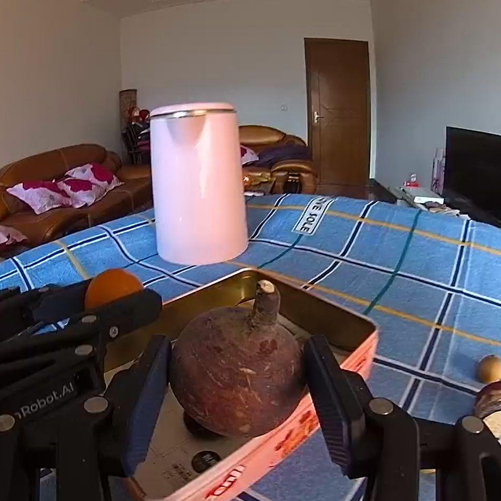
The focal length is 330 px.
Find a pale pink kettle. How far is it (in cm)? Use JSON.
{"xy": [198, 179], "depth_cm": 40.1}
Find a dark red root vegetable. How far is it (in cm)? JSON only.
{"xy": [236, 365], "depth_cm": 9.6}
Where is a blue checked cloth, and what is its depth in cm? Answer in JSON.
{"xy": [450, 291], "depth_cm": 32.2}
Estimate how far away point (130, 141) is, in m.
3.79
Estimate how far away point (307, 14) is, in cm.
333.3
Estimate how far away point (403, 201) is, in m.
2.12
